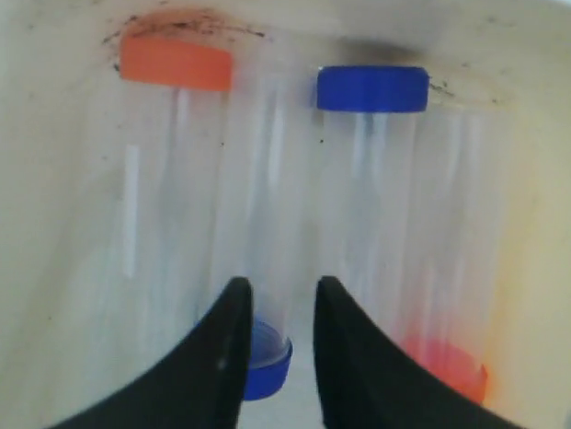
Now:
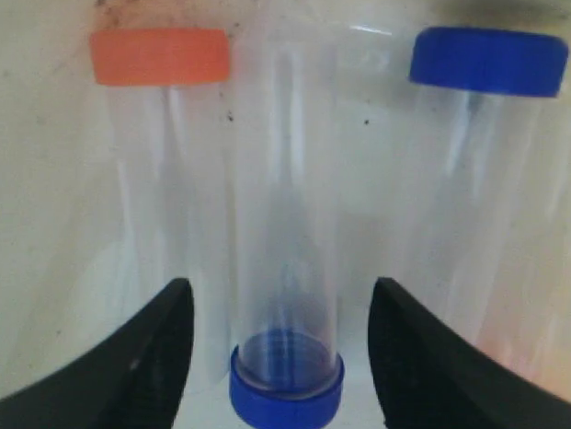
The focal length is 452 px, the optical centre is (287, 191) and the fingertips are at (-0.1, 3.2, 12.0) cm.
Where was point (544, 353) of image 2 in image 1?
[451, 334]
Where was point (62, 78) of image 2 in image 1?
[79, 93]
